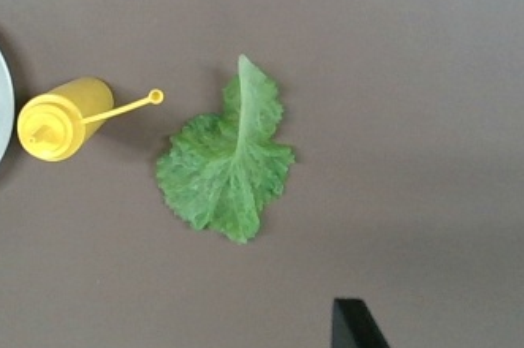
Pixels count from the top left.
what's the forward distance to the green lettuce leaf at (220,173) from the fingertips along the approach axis Approx. 37.6 centimeters.
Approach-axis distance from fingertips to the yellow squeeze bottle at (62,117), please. That'd be 25.3 centimeters.
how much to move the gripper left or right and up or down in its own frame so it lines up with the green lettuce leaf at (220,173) Move the gripper 3.4 centimeters to the right and 5.8 centimeters down.
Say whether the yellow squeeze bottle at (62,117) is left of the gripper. yes
